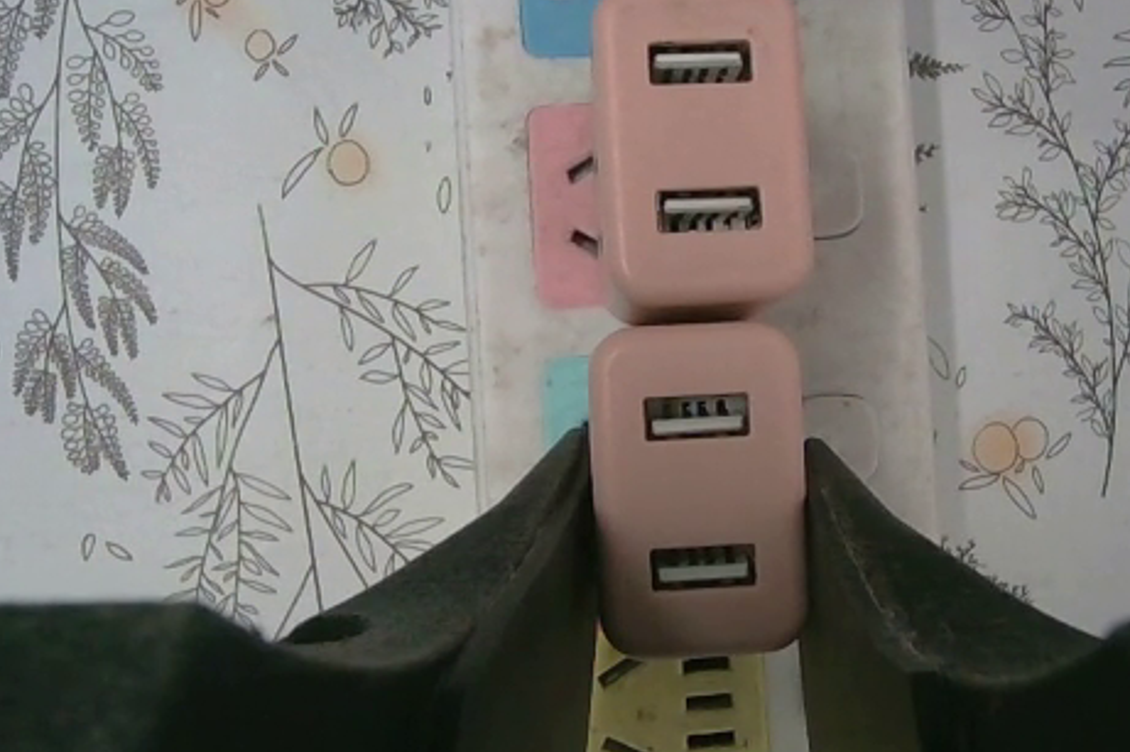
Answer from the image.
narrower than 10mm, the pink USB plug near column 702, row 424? no
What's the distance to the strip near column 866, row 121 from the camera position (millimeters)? 165mm
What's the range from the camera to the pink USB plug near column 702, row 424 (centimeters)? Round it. 12cm
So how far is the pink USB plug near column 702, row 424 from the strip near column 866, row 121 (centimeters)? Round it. 7cm
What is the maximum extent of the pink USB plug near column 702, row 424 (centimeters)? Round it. 4cm
